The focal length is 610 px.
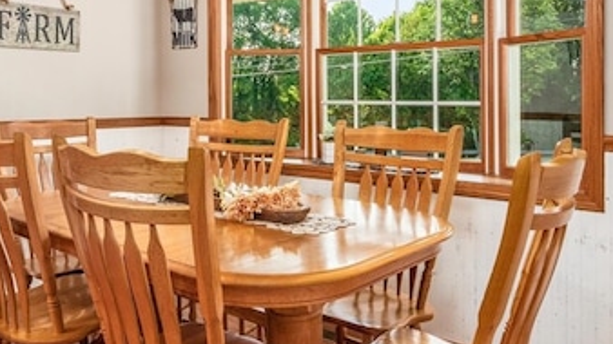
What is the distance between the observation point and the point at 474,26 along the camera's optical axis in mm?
2928

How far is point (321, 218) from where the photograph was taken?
1.96m

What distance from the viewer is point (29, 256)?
8.83 ft

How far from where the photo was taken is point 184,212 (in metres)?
1.20

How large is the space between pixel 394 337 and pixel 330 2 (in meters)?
2.21

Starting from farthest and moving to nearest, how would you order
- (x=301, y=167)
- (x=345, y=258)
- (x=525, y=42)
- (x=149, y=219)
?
(x=301, y=167)
(x=525, y=42)
(x=345, y=258)
(x=149, y=219)

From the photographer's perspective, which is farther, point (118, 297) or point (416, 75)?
point (416, 75)

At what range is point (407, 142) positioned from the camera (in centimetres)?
224

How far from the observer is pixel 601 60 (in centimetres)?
233

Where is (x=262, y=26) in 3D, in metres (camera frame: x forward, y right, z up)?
(3.60, -0.27, 0.88)

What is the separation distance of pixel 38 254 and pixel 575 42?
7.14 feet

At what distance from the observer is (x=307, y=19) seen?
3.46 meters

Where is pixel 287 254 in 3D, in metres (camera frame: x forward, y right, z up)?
(1.53, -0.05, -0.20)

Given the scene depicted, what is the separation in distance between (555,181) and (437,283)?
1643 millimetres

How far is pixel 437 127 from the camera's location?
311 cm

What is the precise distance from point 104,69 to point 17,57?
1.79ft

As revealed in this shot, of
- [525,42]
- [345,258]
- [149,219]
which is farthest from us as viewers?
[525,42]

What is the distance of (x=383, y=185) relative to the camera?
7.85ft

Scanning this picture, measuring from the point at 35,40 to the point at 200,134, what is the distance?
117cm

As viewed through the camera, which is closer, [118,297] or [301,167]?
[118,297]

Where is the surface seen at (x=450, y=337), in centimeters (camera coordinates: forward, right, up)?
(282, 64, -73)

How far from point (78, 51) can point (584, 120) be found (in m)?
2.66

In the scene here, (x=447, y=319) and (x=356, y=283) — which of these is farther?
(x=447, y=319)
